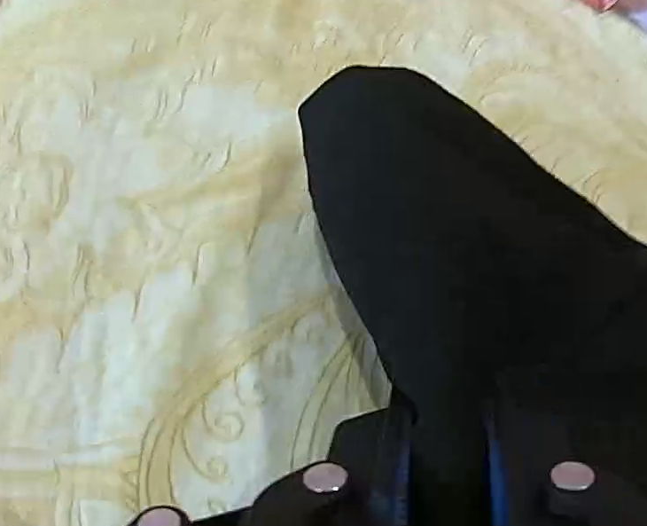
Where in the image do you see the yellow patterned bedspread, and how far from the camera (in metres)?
(80, 209), 0.159 metres

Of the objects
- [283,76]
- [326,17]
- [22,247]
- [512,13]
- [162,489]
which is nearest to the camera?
[162,489]

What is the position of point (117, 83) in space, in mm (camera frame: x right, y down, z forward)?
(-80, -64, 186)

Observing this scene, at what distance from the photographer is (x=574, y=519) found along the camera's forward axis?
0.211ft

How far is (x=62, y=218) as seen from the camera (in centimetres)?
15.7

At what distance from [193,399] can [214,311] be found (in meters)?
0.025

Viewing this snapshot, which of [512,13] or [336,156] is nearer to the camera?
[336,156]

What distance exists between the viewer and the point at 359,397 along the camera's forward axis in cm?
14.4

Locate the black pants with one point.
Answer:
(629, 333)

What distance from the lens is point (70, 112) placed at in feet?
0.581

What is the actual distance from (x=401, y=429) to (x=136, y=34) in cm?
18.5

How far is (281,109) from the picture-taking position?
190 mm

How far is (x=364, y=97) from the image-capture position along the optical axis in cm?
16.1

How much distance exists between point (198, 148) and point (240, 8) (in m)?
0.081

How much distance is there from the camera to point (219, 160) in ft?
0.574

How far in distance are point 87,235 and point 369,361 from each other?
9.2 cm

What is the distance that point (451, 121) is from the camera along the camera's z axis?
0.156 m

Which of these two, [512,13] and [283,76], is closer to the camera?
[283,76]

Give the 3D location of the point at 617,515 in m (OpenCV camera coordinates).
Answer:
(0.038, 0.036, 0.061)
